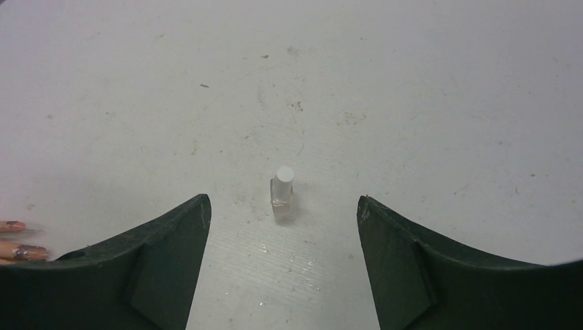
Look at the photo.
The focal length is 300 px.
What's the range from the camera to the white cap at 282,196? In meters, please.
The distance between the lens and the white cap at 282,196 is 0.265 meters.
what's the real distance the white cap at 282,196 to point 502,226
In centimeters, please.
Going straight from the white cap at 282,196 to point 502,226 covers 22.1 centimeters.
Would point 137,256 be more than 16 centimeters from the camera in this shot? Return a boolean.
False
